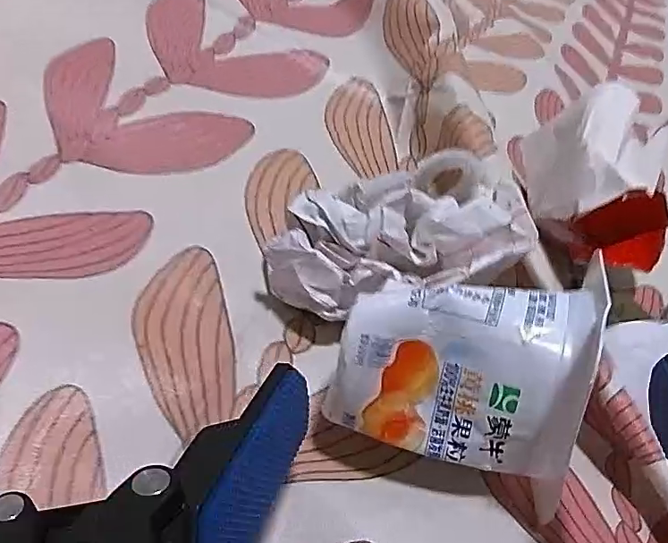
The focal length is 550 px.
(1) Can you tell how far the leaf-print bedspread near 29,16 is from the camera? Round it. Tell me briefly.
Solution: Looks like 9 in.
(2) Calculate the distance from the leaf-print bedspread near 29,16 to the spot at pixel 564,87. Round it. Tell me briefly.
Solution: roughly 14 in
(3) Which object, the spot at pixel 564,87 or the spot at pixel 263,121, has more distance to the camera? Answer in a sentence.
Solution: The spot at pixel 564,87 sits farther back.
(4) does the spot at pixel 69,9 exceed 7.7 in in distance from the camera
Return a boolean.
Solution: True
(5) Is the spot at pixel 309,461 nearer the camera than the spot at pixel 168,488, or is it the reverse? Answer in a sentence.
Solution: The spot at pixel 168,488 is nearer.
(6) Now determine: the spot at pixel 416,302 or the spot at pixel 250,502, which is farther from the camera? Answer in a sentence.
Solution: My answer is the spot at pixel 416,302.
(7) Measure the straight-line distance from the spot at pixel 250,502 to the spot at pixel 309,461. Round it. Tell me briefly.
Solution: Around 2 in.
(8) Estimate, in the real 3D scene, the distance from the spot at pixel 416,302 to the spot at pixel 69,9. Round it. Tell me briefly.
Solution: Roughly 10 in in a straight line.
